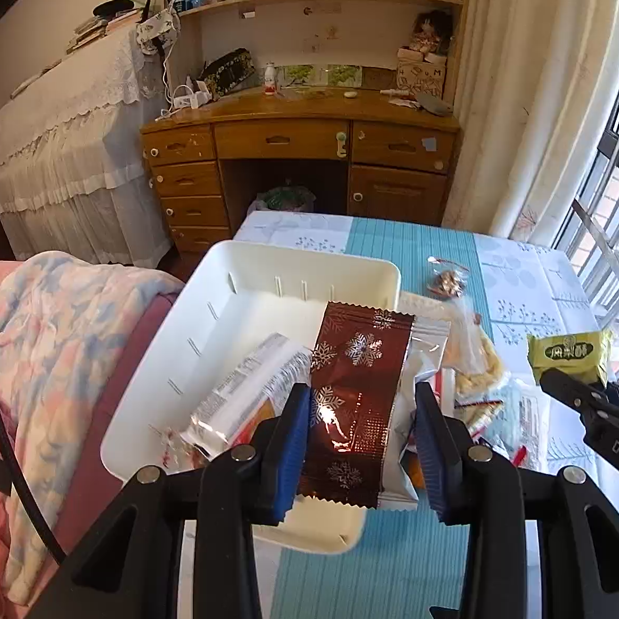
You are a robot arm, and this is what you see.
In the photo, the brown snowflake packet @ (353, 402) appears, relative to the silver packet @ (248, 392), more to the right.
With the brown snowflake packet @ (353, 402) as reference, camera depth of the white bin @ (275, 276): farther.
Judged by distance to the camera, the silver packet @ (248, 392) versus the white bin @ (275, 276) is closer.
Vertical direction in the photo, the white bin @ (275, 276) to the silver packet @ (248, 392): down.
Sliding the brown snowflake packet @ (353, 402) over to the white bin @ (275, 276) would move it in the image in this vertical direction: up.
